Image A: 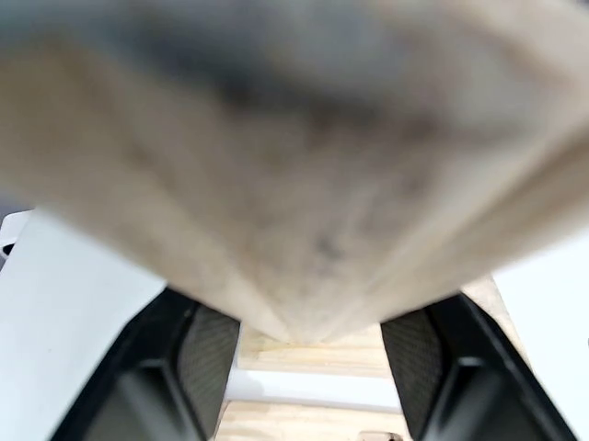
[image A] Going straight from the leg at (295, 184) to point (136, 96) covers 0.047 m.
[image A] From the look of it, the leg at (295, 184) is 0.065 m from the camera.
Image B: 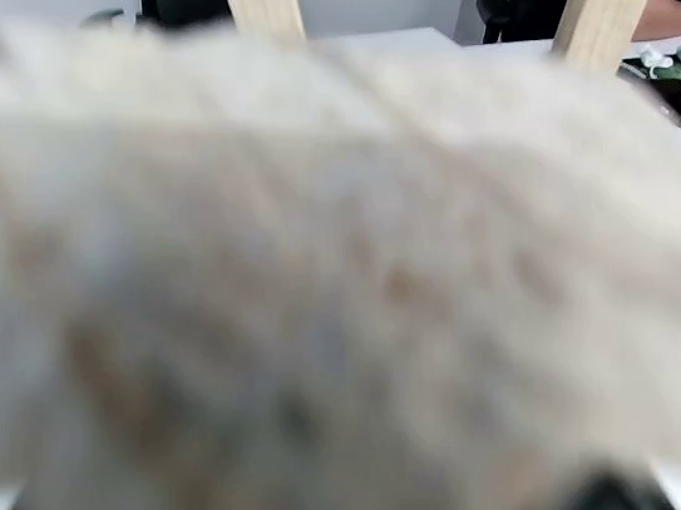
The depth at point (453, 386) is 0.074 m.
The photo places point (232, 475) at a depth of 0.061 m.
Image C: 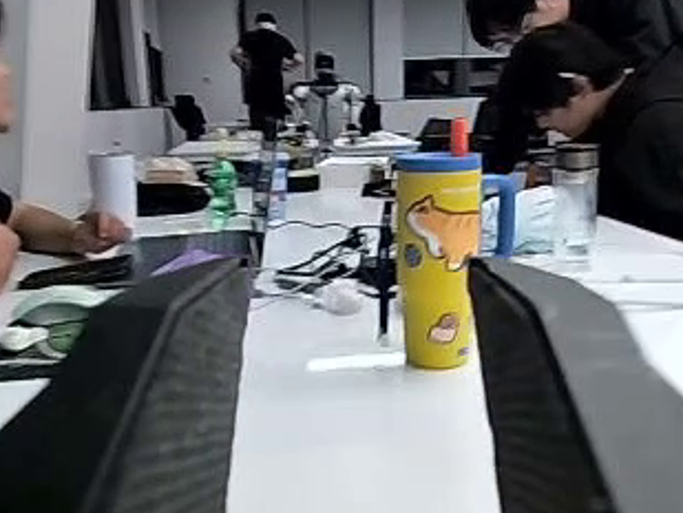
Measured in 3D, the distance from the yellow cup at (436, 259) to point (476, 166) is 0.095 m.
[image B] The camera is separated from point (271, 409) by 0.068 m.
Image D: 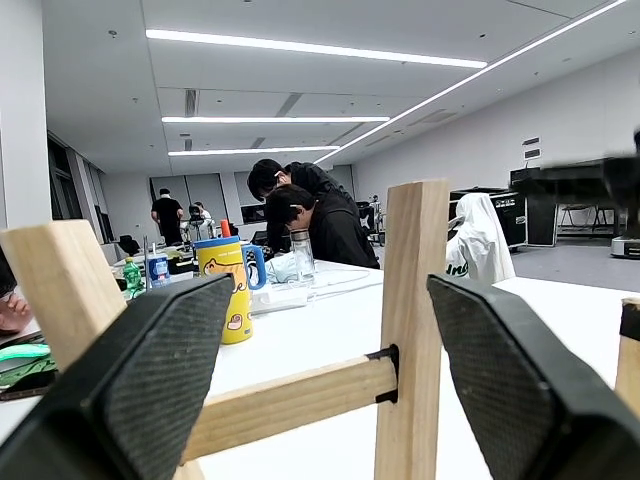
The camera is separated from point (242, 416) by 0.142 m.
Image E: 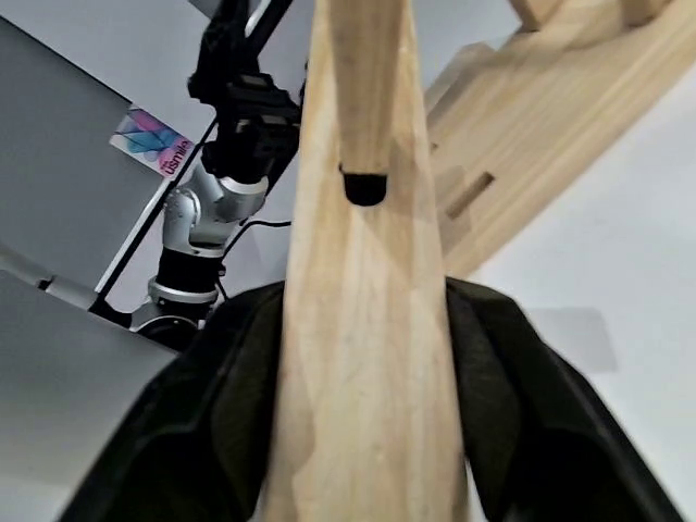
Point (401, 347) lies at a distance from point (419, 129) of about 0.063 m.
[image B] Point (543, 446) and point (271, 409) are 0.048 m apart.
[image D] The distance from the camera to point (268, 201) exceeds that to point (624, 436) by 1.486 m.
